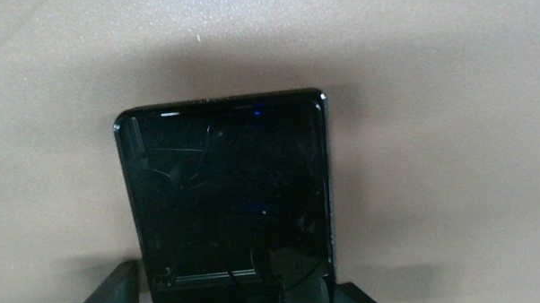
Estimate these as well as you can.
- required vertical fingertip shift to the phone seen at <225, 174>, wrist frame: 5.6 cm up
- the phone seen at <225, 174> left-right offset from the jaws: 0.3 cm left
